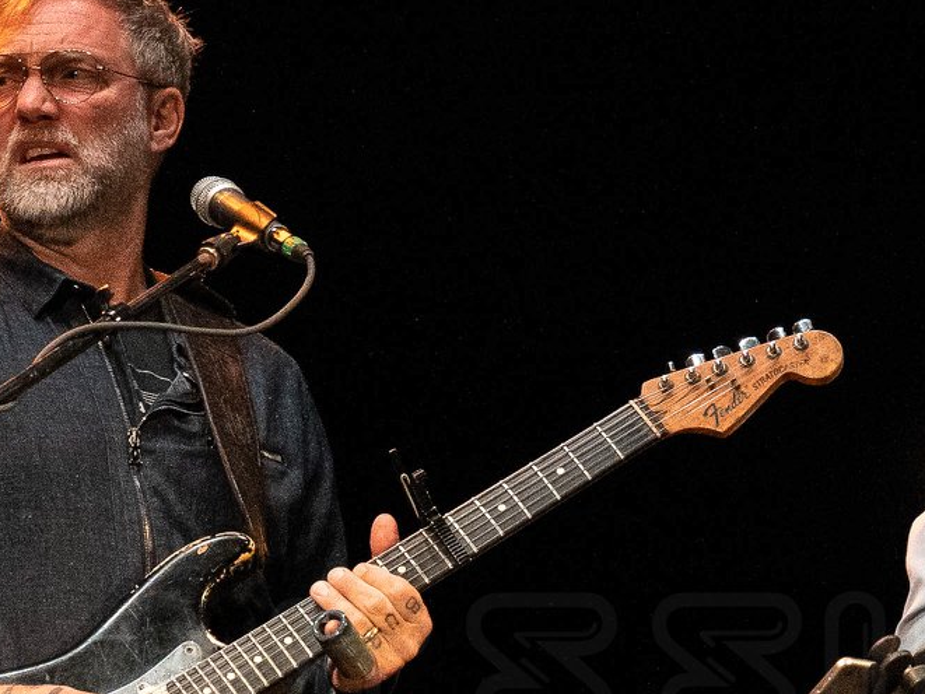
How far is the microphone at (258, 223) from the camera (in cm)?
665.6
